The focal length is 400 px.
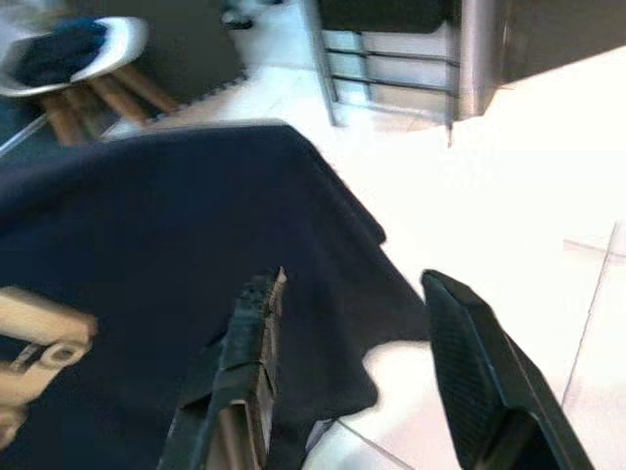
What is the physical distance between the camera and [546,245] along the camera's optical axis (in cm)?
79.9

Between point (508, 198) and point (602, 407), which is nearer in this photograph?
point (602, 407)

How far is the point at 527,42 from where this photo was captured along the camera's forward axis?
968 millimetres

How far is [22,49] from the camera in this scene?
1158mm

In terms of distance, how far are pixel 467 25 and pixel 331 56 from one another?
0.390m

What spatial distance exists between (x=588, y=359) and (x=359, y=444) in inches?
16.69

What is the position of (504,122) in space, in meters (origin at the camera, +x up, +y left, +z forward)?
(0.276, -0.492, 1.003)

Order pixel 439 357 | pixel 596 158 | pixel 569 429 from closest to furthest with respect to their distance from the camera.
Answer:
1. pixel 569 429
2. pixel 439 357
3. pixel 596 158

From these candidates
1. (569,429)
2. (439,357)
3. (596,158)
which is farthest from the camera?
(596,158)

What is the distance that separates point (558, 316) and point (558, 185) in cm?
30.7

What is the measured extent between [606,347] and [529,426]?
790 mm

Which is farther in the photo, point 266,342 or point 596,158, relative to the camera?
point 596,158

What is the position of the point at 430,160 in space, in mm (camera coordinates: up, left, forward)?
(181, -304, 1008)

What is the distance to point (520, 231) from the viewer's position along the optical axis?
2.727 feet

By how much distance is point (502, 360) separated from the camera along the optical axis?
0.071 m

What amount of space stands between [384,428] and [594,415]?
0.336 m

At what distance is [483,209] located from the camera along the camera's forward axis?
2.904 feet

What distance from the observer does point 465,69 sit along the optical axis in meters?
0.901

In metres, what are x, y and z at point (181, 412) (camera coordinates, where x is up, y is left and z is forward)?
(-0.031, 0.023, 0.068)

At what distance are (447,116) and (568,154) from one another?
0.316 meters

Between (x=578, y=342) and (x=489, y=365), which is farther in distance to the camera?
(x=578, y=342)

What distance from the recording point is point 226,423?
2.55 inches

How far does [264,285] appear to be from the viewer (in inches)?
3.77
